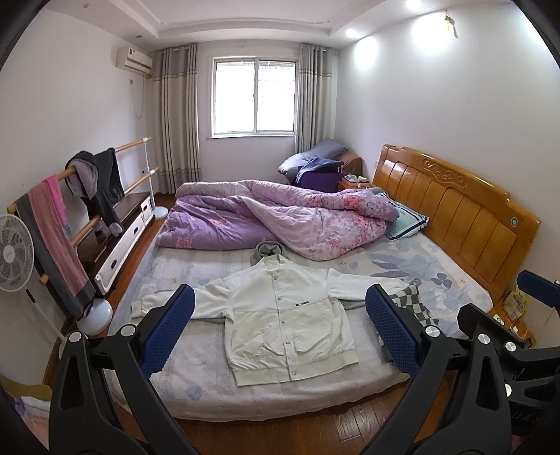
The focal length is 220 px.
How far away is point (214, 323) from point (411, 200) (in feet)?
5.600

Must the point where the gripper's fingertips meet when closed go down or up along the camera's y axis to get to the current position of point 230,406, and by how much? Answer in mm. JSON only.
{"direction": "down", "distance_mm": 543}

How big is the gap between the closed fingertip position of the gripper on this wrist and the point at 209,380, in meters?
0.677

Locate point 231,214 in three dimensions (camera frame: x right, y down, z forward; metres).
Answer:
(-0.326, -0.084, 1.444)

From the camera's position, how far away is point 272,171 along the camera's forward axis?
135.80 inches

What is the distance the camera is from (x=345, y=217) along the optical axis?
132.5 centimetres

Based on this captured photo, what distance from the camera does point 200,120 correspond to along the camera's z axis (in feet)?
9.515

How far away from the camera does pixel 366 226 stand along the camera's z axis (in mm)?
1281

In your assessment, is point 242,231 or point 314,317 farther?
point 242,231

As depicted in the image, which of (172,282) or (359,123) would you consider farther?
(359,123)

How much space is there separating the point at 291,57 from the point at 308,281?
3434 millimetres

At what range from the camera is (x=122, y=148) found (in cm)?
167.2

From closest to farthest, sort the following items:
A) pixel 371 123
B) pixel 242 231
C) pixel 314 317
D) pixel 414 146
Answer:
pixel 314 317 < pixel 242 231 < pixel 414 146 < pixel 371 123

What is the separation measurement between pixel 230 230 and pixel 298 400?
1002mm

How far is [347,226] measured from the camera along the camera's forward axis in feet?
4.161

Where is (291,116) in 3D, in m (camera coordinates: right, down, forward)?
(0.210, -1.810, 3.233)

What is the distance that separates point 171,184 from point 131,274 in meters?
1.946

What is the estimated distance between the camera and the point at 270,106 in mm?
3106

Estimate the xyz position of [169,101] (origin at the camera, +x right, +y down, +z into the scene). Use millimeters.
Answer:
(-1631, -1864, 2522)

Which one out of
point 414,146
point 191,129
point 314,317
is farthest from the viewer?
point 191,129

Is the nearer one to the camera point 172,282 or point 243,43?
point 172,282

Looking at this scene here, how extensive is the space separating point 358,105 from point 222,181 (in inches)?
93.66

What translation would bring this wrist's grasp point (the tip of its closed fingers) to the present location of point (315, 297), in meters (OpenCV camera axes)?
(0.160, 0.280, 0.777)

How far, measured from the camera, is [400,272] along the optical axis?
3.541 ft

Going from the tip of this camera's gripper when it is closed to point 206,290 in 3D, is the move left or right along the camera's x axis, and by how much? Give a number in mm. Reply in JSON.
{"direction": "left", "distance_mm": 335}

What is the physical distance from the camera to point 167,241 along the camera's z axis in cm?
117.8

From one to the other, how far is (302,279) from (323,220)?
0.448 m
